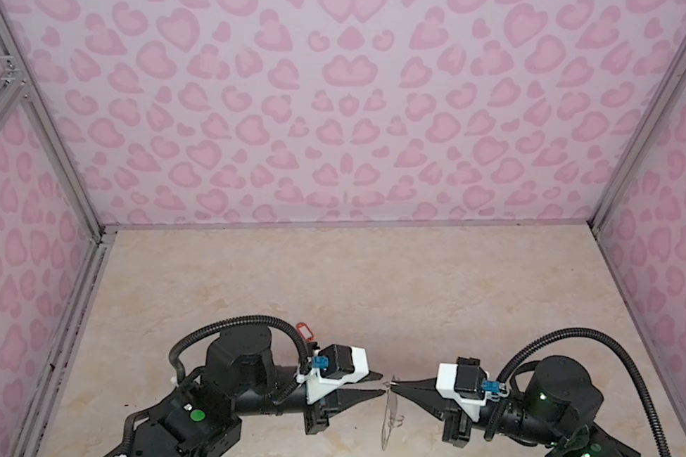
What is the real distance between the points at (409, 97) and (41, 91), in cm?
69.6
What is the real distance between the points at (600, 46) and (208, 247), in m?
0.869
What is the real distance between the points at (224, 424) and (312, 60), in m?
0.681
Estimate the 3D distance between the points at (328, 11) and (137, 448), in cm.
75.2
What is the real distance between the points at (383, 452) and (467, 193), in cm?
61.5
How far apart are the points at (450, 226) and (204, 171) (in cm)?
57.7
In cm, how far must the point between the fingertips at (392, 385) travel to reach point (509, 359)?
16.9
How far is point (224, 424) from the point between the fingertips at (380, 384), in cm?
21.2
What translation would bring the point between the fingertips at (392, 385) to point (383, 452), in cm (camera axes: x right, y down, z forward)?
1.2, 15.8, 20.9
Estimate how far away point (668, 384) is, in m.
1.017
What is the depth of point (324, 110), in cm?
103.3
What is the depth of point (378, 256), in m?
1.174
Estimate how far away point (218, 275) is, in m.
1.141
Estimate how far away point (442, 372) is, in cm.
58.1
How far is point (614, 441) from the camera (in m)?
0.590
